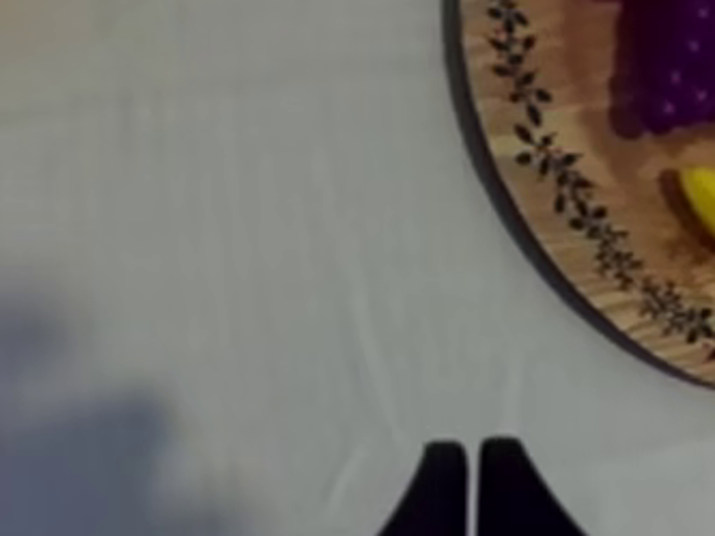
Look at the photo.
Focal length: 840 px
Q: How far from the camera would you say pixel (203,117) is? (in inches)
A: 12.9 in
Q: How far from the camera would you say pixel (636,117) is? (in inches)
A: 14.4 in
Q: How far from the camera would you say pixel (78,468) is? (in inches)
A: 11.9 in
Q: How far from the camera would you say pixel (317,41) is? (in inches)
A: 13.4 in
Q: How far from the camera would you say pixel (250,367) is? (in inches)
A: 12.6 in
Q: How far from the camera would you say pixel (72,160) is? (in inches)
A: 12.4 in
